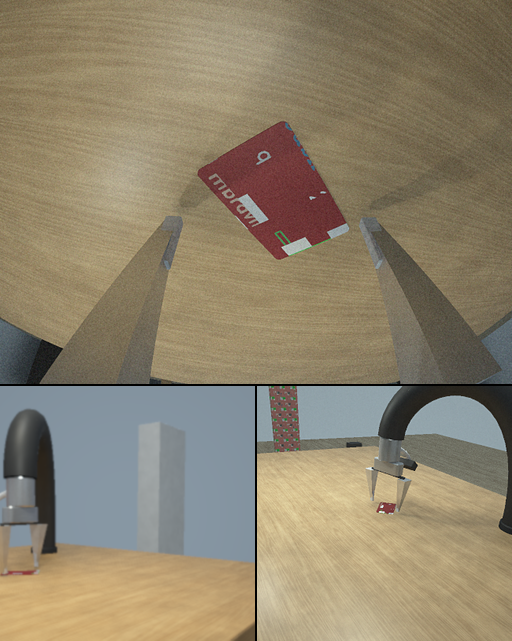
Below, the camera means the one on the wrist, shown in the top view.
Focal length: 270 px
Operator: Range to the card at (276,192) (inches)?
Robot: 5.7 in
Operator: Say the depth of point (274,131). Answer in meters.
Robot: 0.122 m
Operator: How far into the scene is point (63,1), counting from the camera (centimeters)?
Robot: 7.8 cm
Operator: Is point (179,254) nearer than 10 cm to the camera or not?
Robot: No
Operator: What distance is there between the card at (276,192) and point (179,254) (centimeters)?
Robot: 8.6 cm
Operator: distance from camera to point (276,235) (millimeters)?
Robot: 164 mm
